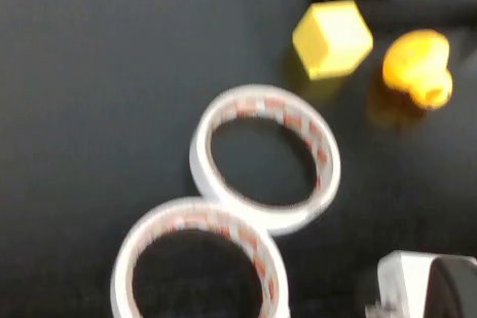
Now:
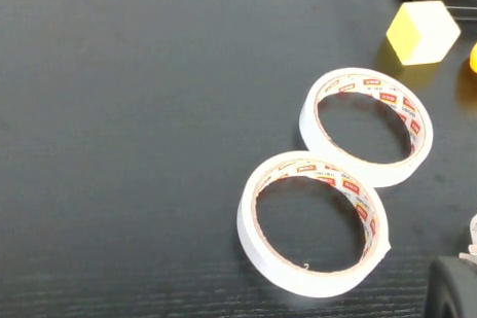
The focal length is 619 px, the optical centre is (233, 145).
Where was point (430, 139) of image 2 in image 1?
[337, 173]
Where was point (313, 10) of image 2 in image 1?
[210, 9]
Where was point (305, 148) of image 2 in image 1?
[196, 193]
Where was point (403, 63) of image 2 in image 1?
[311, 74]
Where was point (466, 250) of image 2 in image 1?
[373, 306]
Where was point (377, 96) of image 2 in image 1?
[281, 119]
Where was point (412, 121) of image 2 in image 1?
[319, 150]
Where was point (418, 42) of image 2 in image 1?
[327, 53]
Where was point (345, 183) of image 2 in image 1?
[241, 234]
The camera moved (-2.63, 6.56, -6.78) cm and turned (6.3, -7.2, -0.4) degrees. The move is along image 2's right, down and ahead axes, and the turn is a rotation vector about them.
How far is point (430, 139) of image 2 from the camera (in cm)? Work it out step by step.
In image 1: (337, 173)
Lens distortion: small
Without the rotation = (337, 173) rotated by (-6.3, 7.2, 0.4) degrees = (420, 245)
Parallax in y = 245 − 139 = 106 px
Pixels from centre = 245 − 145 = 100 px
Depth = (focal length × move down − pixels from centre × move ahead) ÷ parallax = (619 × 6.56 − 100 × (-6.78)) ÷ 106 = (4060.64 − (-678)) ÷ 106 = 4738.64 ÷ 106 = 44.7 cm
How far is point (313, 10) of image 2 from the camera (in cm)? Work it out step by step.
In image 1: (210, 9)
Lens distortion: small
Without the rotation = (210, 9) rotated by (-6.3, 7.2, 0.4) degrees = (288, 79)
Parallax in y = 79 − 10 = 69 px
Pixels from centre = 79 − 145 = -66 px
Depth = (focal length × move down − pixels from centre × move ahead) ÷ parallax = (619 × 6.56 − (-66) × (-6.78)) ÷ 69 = (4060.64 − 447.48) ÷ 69 = 3613.16 ÷ 69 = 52.4 cm
